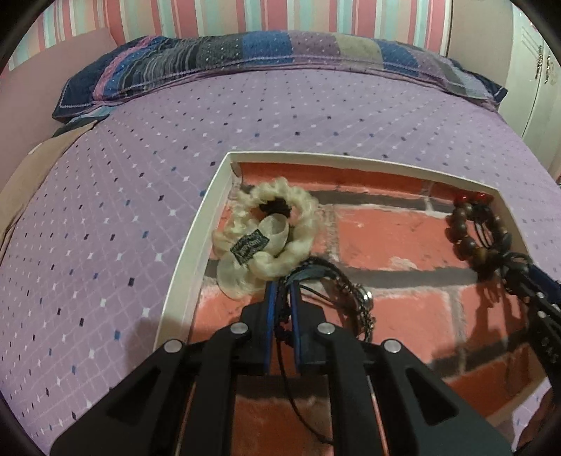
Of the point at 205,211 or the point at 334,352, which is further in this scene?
the point at 205,211

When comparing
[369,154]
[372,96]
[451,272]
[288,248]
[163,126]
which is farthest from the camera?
[372,96]

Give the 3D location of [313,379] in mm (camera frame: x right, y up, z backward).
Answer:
(20, -92, -110)

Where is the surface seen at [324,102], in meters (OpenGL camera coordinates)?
(0.083, 0.244, -0.355)

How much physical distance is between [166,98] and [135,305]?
0.582 m

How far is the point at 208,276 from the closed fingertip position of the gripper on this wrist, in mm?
60

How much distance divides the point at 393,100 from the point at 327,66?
30.1cm

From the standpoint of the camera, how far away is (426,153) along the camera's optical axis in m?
0.248

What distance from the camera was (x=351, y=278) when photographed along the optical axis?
0.493 feet

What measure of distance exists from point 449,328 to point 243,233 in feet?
0.579

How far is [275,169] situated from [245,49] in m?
0.637

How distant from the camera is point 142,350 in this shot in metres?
0.119

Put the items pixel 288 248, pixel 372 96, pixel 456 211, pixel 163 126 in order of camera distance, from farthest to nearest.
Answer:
pixel 372 96 → pixel 163 126 → pixel 456 211 → pixel 288 248

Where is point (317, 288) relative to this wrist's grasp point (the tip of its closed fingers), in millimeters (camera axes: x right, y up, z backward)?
(25, -5, -12)

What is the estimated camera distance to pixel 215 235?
6.15 inches

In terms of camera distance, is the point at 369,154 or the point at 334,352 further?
the point at 369,154

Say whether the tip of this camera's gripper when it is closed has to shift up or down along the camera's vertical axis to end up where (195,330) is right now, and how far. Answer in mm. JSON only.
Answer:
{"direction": "down", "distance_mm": 34}

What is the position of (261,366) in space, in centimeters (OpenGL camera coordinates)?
(-0.6, -4.5, -6.1)

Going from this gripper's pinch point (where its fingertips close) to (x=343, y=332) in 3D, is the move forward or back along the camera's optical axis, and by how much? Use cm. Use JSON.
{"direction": "back", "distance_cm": 5.9}

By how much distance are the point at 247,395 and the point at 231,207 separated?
154 mm

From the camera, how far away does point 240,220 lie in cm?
14.7

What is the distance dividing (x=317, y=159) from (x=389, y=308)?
5.52 inches

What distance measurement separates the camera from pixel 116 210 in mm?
207

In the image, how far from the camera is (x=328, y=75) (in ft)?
1.658

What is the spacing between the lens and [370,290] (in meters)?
0.144

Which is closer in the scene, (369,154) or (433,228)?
(433,228)

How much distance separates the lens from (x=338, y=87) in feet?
1.423
